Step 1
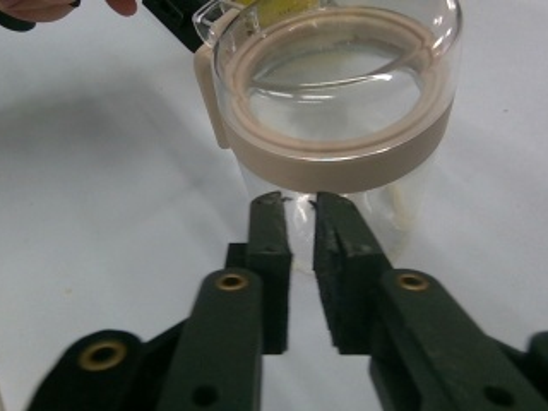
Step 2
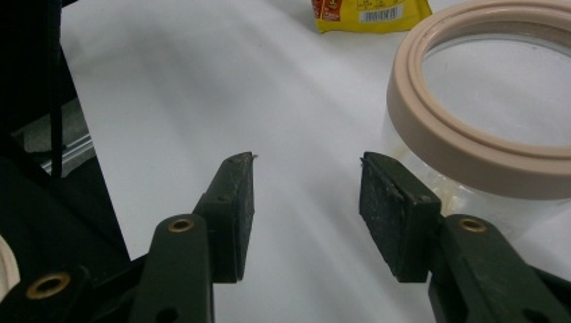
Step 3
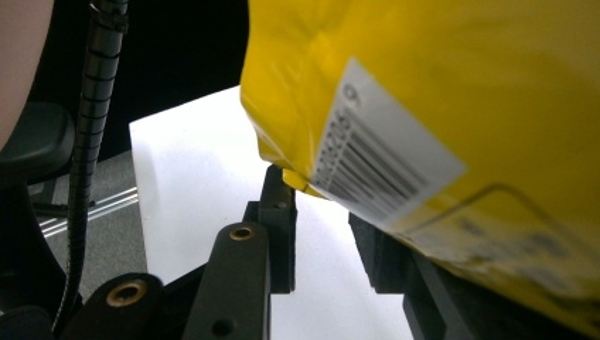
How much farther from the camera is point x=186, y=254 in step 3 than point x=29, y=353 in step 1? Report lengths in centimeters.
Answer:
5.8
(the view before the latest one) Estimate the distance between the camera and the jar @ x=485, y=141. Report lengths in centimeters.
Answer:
8.3
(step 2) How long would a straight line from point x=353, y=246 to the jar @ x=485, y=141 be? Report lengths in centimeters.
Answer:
9.9
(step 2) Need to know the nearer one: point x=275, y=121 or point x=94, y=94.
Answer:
point x=275, y=121
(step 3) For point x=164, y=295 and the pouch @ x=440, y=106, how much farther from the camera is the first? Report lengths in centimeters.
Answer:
2.2
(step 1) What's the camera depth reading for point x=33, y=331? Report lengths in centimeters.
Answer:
19.3
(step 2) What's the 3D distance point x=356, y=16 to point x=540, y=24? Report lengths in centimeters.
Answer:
15.2
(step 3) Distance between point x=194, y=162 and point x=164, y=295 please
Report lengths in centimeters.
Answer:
26.3
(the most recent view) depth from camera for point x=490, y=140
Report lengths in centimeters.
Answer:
4.0
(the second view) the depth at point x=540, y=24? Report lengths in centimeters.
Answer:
11.1
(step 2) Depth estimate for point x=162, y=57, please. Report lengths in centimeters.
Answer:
29.0
